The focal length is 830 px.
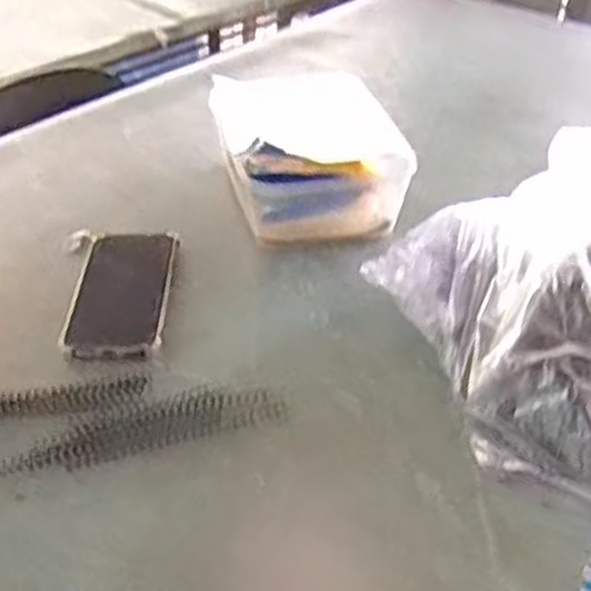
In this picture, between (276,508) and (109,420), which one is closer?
(276,508)

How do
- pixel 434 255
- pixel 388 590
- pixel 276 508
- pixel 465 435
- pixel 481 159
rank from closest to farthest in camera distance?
pixel 388 590 → pixel 276 508 → pixel 465 435 → pixel 434 255 → pixel 481 159

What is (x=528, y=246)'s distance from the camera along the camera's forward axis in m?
0.662

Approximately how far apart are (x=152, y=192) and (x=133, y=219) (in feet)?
0.200

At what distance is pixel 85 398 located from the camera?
61.3 centimetres

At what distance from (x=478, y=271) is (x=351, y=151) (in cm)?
22.6

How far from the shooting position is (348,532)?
51.4 cm

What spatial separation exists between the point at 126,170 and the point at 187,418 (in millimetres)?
424

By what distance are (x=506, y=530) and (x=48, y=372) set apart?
0.361 meters

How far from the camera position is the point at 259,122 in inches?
33.53

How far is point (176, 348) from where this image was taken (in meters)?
0.660

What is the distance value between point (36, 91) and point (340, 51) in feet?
1.494

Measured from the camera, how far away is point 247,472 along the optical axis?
555mm

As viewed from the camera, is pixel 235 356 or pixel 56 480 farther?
pixel 235 356

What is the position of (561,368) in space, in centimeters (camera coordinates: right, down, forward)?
(16.9, 4.8, 54.4)

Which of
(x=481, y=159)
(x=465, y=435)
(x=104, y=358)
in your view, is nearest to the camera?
(x=465, y=435)

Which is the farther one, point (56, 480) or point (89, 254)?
point (89, 254)

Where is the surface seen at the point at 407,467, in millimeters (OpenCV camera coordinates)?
(76, 118, 565)

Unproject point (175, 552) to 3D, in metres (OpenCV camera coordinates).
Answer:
(-0.075, 0.162, 0.500)

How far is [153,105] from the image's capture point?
1.066m

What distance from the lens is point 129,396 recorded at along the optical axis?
0.613 metres

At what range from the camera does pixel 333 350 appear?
671mm

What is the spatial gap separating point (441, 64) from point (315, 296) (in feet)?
1.855
